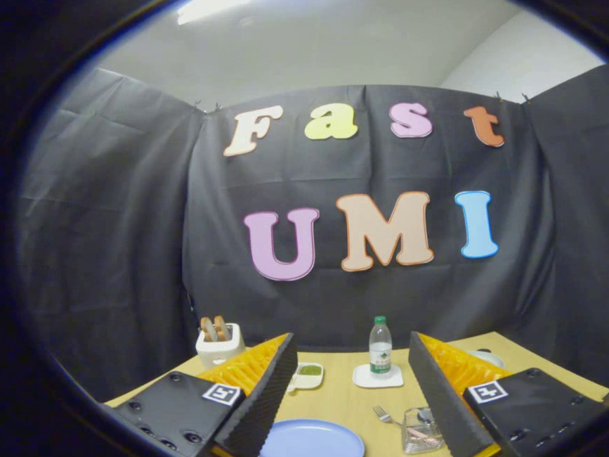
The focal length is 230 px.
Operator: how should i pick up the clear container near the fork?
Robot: gently, keeping it upright
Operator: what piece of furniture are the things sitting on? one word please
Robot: table
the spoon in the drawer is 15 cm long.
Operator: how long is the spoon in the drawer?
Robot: the spoon in the drawer is 15 cm long.
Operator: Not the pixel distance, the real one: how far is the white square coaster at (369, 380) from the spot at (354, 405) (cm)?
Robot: About 12.1 centimetres.
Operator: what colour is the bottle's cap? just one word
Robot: green
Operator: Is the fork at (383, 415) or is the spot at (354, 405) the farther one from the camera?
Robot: I'd go with the spot at (354, 405).
